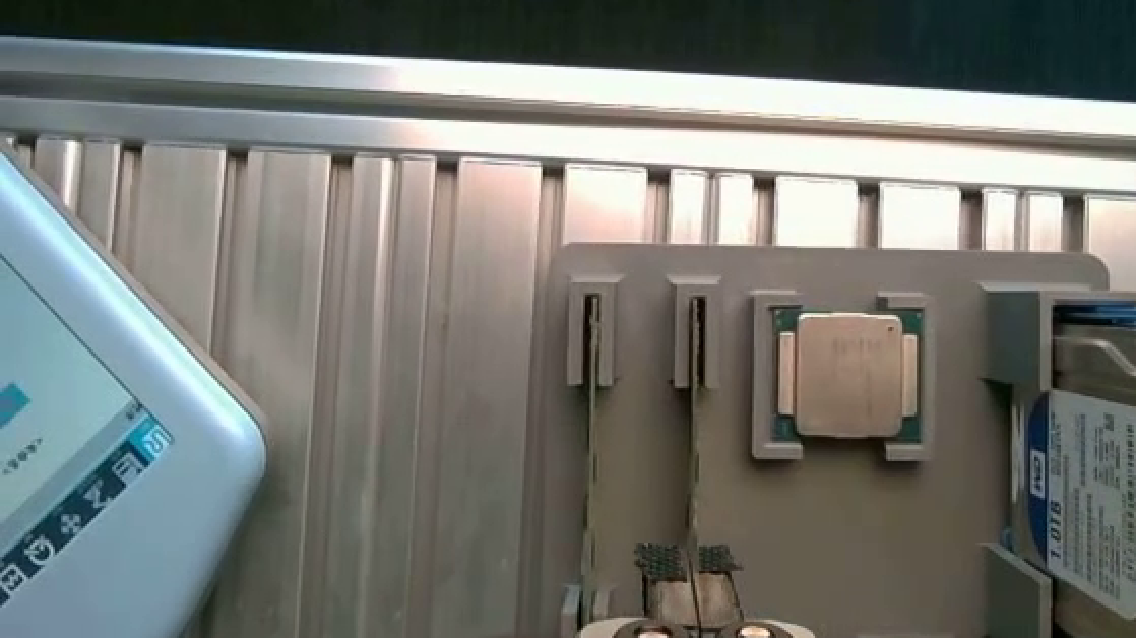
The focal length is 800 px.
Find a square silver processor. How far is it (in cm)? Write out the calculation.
Pixel: (846, 352)
Endpoints: (849, 313), (849, 437)
Span in the image = 437 - 313 = 124 px
Real span ~ 4.3 cm
Depth = focal length * real span / span in the image = 800 * 4.3 / 124 = 27.7 cm
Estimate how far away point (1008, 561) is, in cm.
27.4
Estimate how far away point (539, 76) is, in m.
0.306
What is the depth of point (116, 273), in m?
0.266
